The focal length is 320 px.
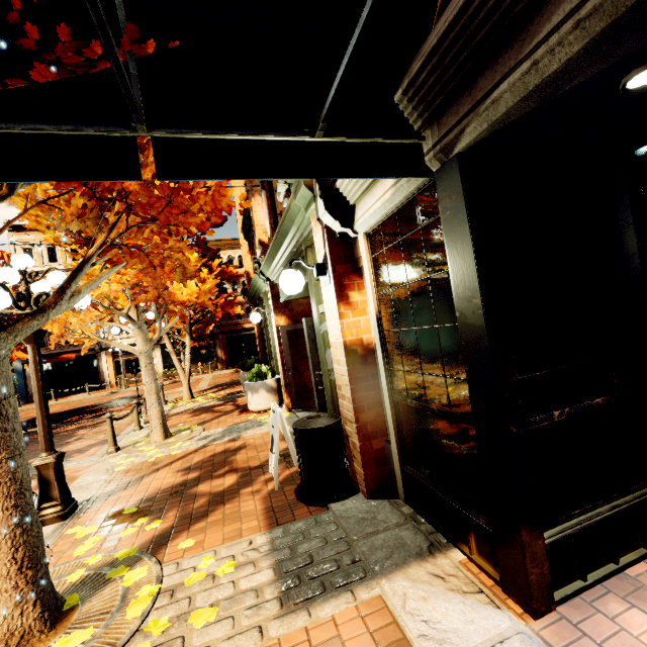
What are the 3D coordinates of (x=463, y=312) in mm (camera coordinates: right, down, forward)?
(970, -74, 2242)

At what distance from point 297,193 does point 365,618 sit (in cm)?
410

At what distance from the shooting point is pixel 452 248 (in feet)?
7.41

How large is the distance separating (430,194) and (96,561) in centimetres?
471

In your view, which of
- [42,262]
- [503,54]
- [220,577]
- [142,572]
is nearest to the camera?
[503,54]

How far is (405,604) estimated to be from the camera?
228 cm

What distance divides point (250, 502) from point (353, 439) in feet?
5.17

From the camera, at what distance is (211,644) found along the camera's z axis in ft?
7.21

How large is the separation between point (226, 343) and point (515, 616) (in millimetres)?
29903

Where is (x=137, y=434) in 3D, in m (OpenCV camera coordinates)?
(-4.99, 2.98, 8.70)

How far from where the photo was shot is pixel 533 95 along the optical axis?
64.0 inches

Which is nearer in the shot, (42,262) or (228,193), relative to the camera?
(228,193)

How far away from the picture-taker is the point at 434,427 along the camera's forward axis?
2924 mm

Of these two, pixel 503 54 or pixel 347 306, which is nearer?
pixel 503 54

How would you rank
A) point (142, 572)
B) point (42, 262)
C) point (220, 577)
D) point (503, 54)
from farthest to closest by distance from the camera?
point (42, 262)
point (142, 572)
point (220, 577)
point (503, 54)

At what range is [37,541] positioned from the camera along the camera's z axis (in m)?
2.57

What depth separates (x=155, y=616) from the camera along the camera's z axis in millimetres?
2512

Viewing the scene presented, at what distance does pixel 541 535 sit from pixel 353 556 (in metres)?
1.52

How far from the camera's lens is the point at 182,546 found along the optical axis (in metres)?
3.32

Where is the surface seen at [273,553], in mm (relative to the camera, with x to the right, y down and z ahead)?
(-469, 2154, 3029)

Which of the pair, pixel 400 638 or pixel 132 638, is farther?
pixel 132 638

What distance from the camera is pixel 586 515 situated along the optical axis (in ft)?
7.52

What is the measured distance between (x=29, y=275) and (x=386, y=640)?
5834mm
